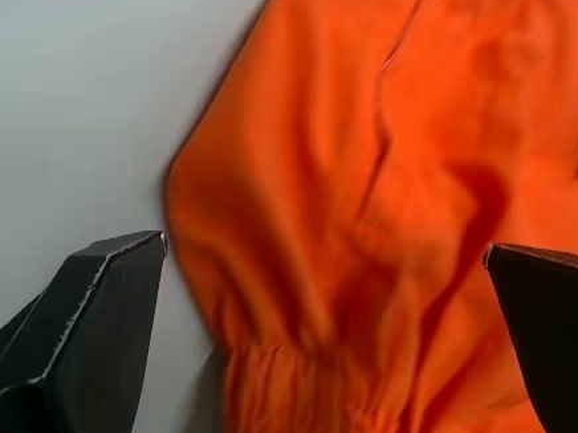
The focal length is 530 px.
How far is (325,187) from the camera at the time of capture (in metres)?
0.12

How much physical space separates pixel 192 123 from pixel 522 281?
0.08 m

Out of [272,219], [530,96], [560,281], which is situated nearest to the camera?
[560,281]

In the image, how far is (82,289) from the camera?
70 mm

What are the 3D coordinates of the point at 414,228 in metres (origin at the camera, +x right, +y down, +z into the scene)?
(0.031, 0.003, 0.129)

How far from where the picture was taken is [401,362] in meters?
0.12

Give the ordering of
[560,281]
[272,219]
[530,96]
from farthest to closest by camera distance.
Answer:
[530,96]
[272,219]
[560,281]

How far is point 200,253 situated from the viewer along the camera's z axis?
12.5 cm

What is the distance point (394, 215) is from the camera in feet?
0.42

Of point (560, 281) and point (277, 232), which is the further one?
point (277, 232)

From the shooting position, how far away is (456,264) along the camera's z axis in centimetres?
13.5

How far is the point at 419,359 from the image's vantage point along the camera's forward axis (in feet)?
0.42

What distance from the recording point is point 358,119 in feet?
0.43

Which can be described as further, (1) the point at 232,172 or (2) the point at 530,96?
(2) the point at 530,96

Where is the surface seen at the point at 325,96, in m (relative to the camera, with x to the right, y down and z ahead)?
(0.009, -0.030, 0.130)

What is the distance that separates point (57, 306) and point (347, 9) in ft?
0.37

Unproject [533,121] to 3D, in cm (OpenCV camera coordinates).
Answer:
(8.2, -3.2, 17.5)

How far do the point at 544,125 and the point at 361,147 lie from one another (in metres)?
0.09

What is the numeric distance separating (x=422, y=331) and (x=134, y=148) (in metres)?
0.08

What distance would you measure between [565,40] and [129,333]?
0.611 feet

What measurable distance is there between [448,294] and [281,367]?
46 mm

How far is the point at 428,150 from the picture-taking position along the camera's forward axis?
0.15 m
